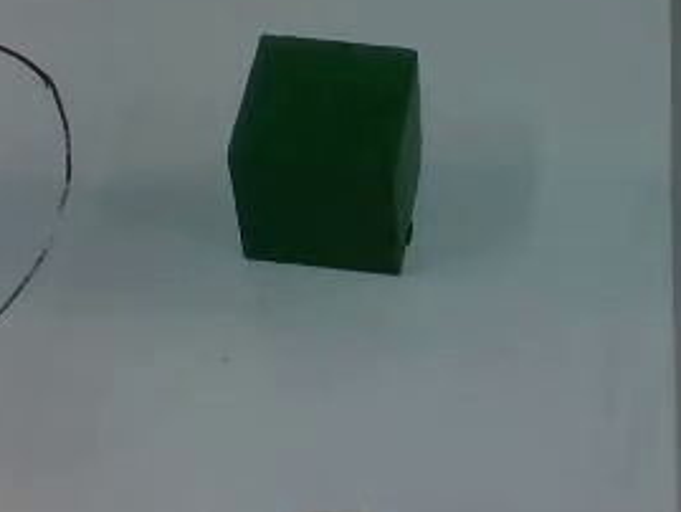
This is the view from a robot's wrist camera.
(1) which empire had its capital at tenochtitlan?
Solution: the aztec empire had its capital at tenochtitlan.
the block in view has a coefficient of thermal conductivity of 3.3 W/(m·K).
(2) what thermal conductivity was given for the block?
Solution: 3.3 W/(m·K)
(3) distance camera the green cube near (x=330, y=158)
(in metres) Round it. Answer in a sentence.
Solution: The camera is separated from the green cube near (x=330, y=158) by 0.44 m.
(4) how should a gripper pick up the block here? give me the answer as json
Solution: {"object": "green cube", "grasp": "close the jaws on two opposite side faces", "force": "gentle but firm", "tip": "line the jaws up with the faces and lift straight up"}
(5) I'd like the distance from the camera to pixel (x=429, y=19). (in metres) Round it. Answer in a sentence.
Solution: From the lens, pixel (x=429, y=19) is about 0.54 m away.
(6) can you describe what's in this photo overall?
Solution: a dark green cube sits on a pale, smooth surface, with soft shadows on either side of it. part of a thin black curved line shows at the left edge, and there's a darker strip along the right edge.
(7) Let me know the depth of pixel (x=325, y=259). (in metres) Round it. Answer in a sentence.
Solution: Pixel (x=325, y=259) has a depth from the camera of 0.47 m.
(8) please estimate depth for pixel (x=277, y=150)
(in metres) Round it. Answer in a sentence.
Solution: Measured from the camera, pixel (x=277, y=150) is 0.44 m away.
